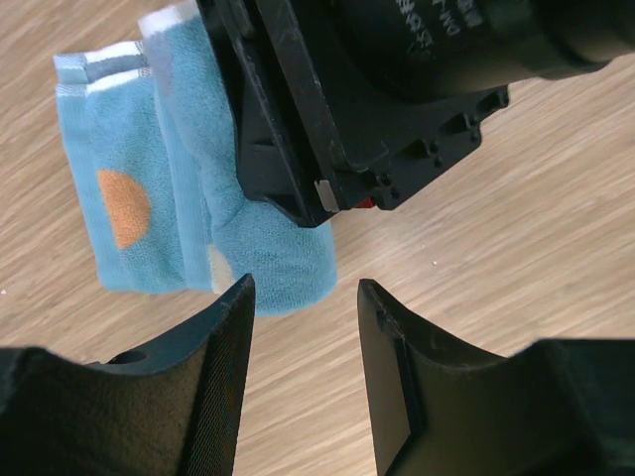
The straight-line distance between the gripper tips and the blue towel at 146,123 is 0.125 metres.
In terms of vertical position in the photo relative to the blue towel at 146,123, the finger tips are further down.
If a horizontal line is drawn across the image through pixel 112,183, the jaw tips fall below it.
